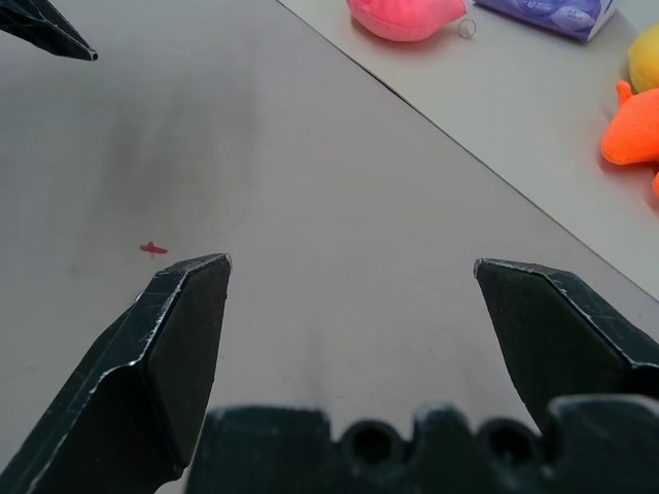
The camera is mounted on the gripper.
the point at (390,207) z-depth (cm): 25.9
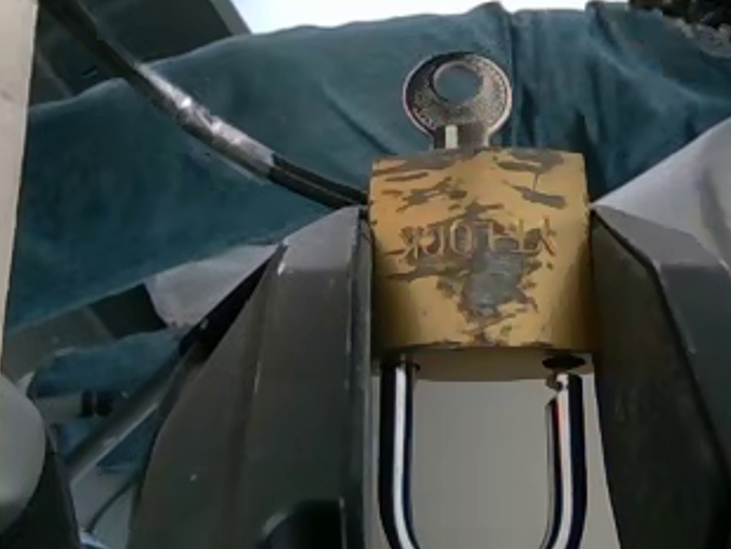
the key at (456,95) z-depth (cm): 10.6
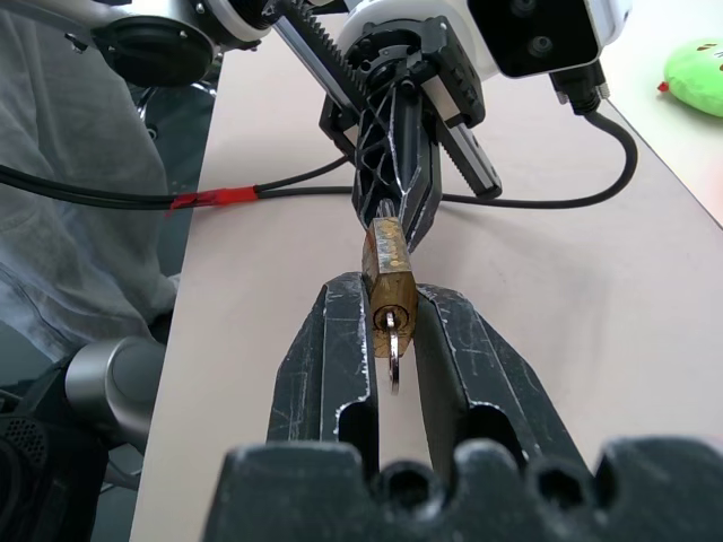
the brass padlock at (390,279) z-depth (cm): 8.3
